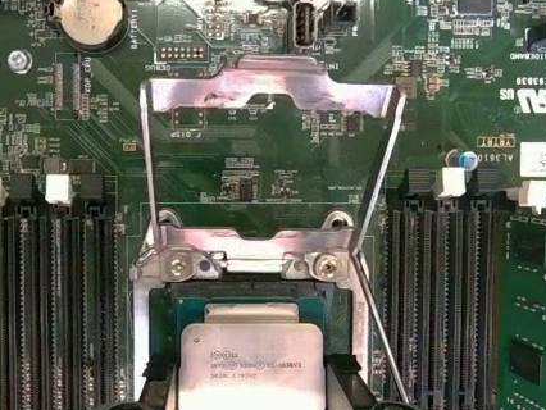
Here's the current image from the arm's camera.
- What's the distance from my viewpoint to point (198, 232)?
- The estimated depth of point (198, 232) from the camera is 160 millimeters.
- i need the depth for point (105, 194)
- In this image, the depth of point (105, 194) is roughly 149 millimeters.
- How far from the camera would you say point (383, 374) is?
- The depth of point (383, 374) is 172 millimeters.
- Tell me the distance from the viewpoint to point (196, 144).
- The camera is separated from point (196, 144) by 161 millimeters.
- Estimate depth: point (312, 136).
- The camera's distance to point (312, 136) comes out to 165 millimeters.
- Find the depth of point (194, 196).
- In this image, the depth of point (194, 196) is roughly 162 millimeters.
- How far apart are point (383, 374) and point (194, 196) in real space, point to point?
- Taking depth into account, point (383, 374) and point (194, 196) are 85 millimeters apart.
